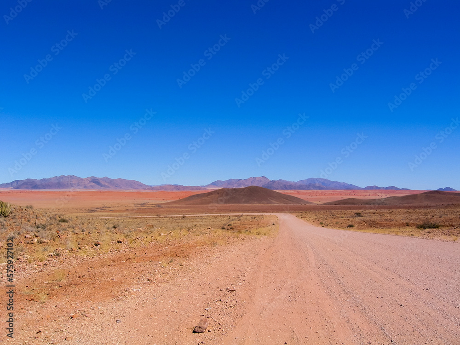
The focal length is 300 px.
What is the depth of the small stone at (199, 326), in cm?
552.9
